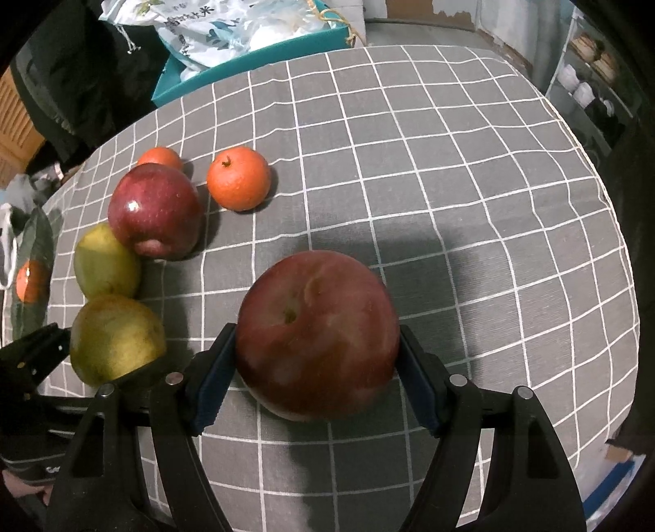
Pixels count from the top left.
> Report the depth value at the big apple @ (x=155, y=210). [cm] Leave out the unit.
12.5
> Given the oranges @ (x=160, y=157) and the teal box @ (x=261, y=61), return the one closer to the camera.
oranges
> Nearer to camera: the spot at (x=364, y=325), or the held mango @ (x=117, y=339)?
spot at (x=364, y=325)
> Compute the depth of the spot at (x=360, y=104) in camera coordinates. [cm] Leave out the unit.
18.2
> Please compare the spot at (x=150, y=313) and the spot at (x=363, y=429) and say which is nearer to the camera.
spot at (x=363, y=429)
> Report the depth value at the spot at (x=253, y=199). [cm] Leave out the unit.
15.7
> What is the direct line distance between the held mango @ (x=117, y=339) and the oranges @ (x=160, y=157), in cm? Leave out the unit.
14.3
